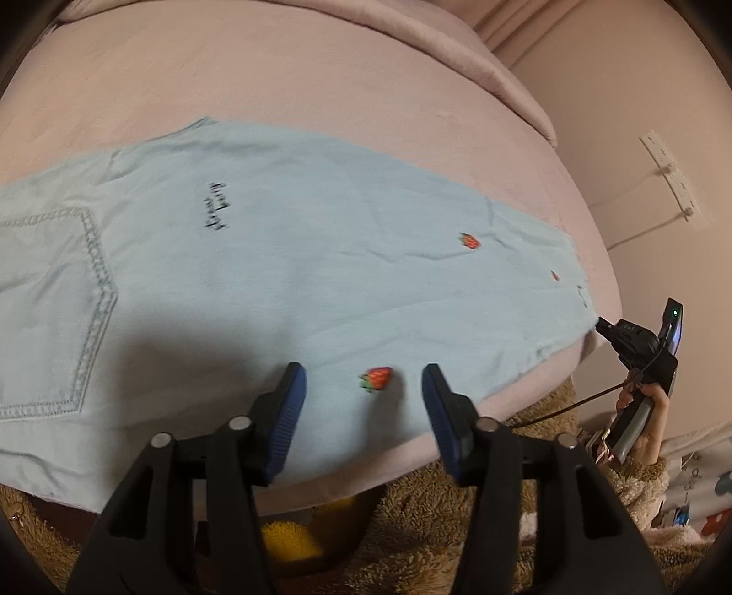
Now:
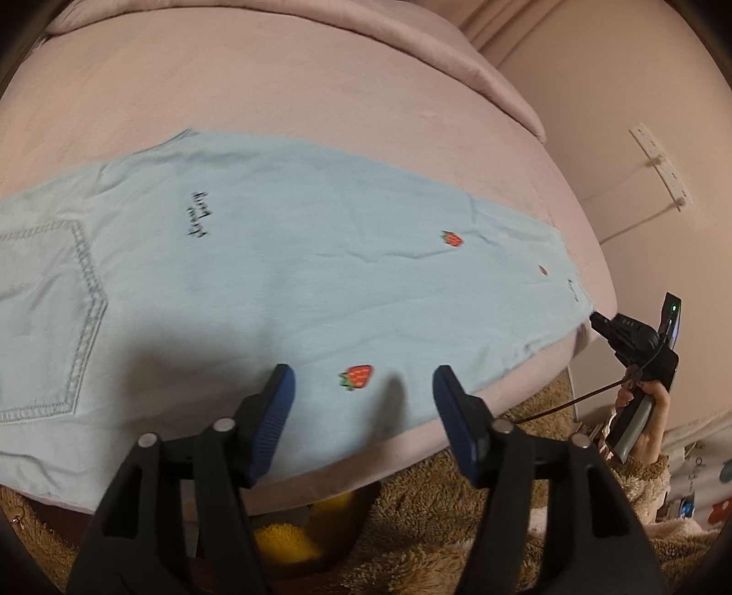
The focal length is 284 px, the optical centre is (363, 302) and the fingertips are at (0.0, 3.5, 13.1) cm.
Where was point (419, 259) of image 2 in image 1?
[438, 260]
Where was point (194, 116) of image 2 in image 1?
[211, 105]
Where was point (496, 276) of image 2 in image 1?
[511, 280]
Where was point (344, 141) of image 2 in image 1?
[364, 137]
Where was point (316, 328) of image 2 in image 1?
[336, 328]
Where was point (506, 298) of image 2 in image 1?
[520, 303]
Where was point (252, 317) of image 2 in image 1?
[271, 315]
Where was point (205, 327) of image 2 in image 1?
[222, 324]
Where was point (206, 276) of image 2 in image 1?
[223, 271]
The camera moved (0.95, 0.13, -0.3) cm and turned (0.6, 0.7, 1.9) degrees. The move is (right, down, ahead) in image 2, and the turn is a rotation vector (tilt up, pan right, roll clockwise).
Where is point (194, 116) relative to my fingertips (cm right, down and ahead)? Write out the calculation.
In image 1: (211, 105)
Lens distortion: too large to triangulate
Depth by eye ≈ 15.1 cm
Right of the camera ≈ -12.9 cm
Down from the camera ≈ -14.1 cm
Offset = (right, down, depth) - fingertips = (-12.9, -14.1, 15.1) - (0.0, 3.5, 13.1) = (-12.9, -17.6, 2.0) cm
Would closing now pinch that exact spot? no
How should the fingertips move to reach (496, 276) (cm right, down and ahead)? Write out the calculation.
In image 1: (511, 280)
Lens distortion: too large to triangulate
Depth by eye ≈ 23.5 cm
Right of the camera ≈ 12.0 cm
Down from the camera ≈ -2.4 cm
Offset = (right, down, depth) - fingertips = (12.0, -2.4, 23.5) - (0.0, 3.5, 13.1) = (12.0, -5.9, 10.4) cm
Would closing now pinch that exact spot? no
